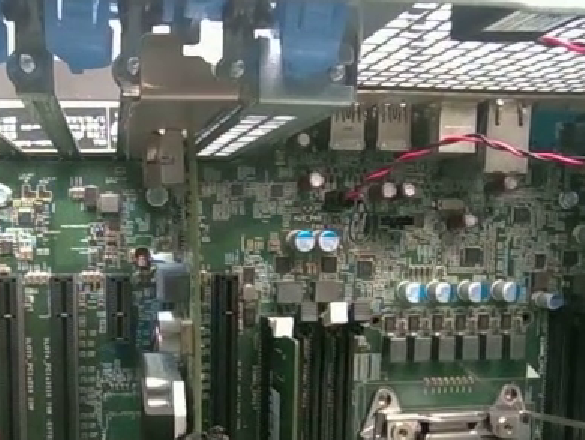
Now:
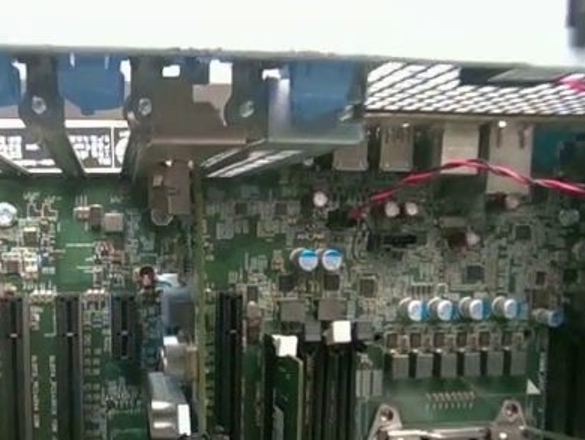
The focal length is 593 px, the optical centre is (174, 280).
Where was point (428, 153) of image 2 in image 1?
[426, 133]
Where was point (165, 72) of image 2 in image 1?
[155, 30]
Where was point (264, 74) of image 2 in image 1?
[256, 33]
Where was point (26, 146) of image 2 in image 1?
[21, 126]
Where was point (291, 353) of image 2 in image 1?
[288, 334]
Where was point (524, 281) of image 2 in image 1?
[523, 264]
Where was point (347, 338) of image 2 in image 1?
[344, 319]
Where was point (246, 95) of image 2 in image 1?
[238, 54]
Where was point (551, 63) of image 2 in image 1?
[546, 4]
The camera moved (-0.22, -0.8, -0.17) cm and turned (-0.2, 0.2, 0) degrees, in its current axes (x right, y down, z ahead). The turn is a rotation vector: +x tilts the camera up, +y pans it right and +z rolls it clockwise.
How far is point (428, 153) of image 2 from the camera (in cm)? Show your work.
Match in image 1: (426, 133)
Lens distortion: small
With the camera's turn undone = (426, 133) rotated by (0.2, -0.2, 0) degrees = (424, 131)
Disparity in y = 131 - 153 = -22 px
Pixels from centre = 131 - 280 = -149 px
Depth = (focal length × move down - pixels from centre × move ahead) / disparity = (593 × (-0.8) - (-149) × (-0.17)) / (-22) = (-474.4 - 25.33) / (-22) = -499.73 / (-22) = 22.7 cm
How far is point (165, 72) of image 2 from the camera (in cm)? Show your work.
Match in image 1: (155, 30)
Lens distortion: small
With the camera's turn undone = (155, 30) rotated by (0.2, -0.2, 0) degrees = (153, 28)
Disparity in y = 28 - 72 = -44 px
Pixels from centre = 28 - 280 = -252 px
Depth = (focal length × move down - pixels from centre × move ahead) / disparity = (593 × (-0.8) - (-252) × (-0.17)) / (-44) = (-474.4 - 42.84) / (-44) = -517.24 / (-44) = 11.8 cm
